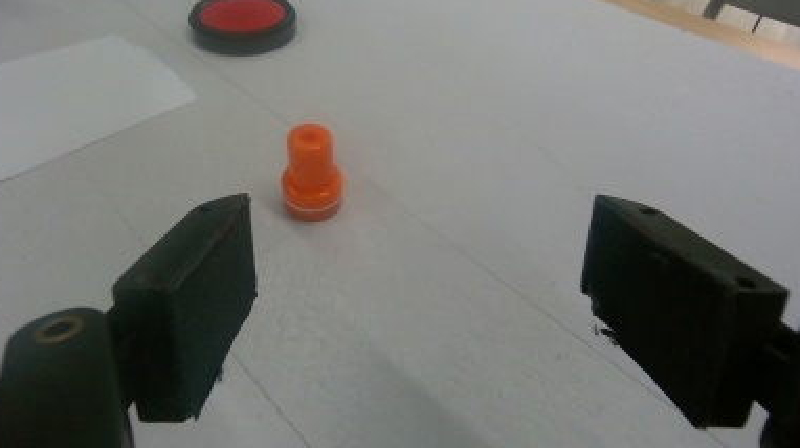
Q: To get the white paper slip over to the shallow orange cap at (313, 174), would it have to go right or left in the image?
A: Right.
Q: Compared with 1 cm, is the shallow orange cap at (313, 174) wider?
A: Yep.
